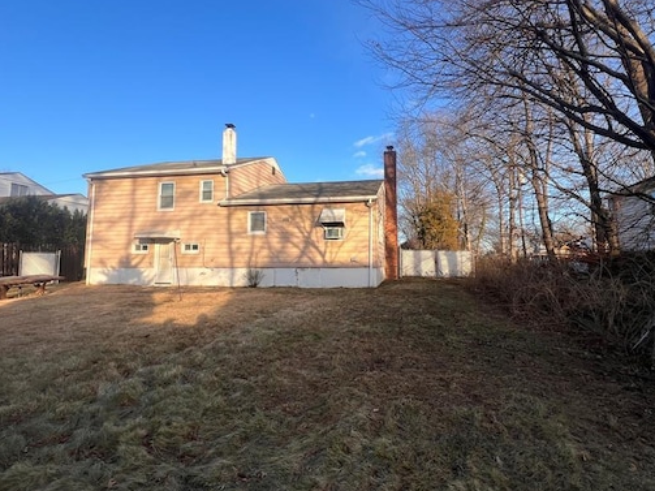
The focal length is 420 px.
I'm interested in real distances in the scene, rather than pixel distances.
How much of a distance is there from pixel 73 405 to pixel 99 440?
0.99m

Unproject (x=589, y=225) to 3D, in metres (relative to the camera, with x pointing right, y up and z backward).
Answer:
(6.71, 0.50, -10.22)

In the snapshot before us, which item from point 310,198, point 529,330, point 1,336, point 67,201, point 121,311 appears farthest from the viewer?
point 67,201

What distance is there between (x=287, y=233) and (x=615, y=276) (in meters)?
11.0

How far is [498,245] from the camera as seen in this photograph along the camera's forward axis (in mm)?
16659

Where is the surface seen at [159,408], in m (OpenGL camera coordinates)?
(-1.60, -1.56, -4.19)

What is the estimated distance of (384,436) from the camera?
10.8 feet

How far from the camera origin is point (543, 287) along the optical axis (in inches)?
289

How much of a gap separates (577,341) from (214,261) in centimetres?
1336

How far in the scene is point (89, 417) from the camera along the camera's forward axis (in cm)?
420

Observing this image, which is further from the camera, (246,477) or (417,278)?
(417,278)

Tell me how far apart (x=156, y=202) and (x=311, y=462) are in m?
16.1

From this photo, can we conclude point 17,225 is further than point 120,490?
Yes

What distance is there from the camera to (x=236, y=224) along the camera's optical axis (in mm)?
16450

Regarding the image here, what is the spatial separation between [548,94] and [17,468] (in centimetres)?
522

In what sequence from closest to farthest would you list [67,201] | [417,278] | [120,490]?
[120,490] → [417,278] → [67,201]

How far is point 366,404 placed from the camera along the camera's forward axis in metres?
3.93

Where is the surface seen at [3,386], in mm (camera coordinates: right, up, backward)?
(-3680, -1603, -5126)

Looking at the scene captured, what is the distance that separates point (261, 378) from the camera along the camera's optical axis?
16.0ft

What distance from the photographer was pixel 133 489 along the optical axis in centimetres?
297

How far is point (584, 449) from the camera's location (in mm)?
2914

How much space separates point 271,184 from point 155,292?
8586mm

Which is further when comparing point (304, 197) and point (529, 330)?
point (304, 197)
